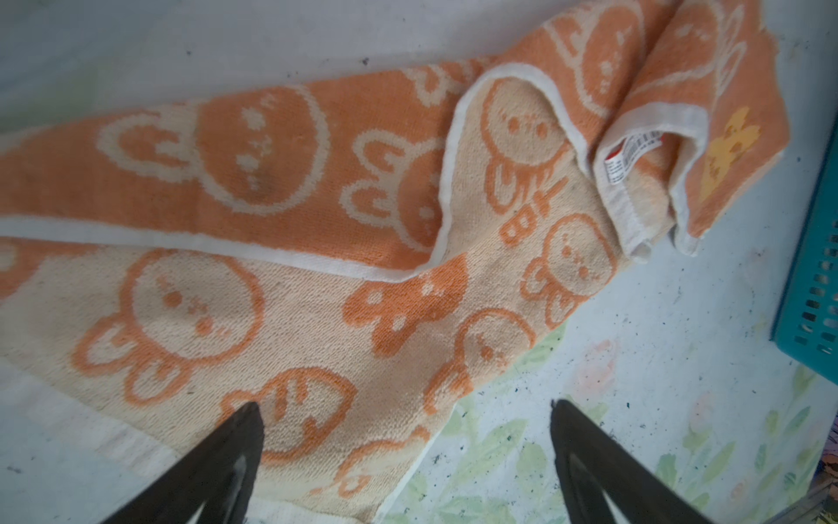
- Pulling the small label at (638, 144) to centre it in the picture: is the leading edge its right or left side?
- left
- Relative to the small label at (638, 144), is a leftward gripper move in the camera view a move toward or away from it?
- away from
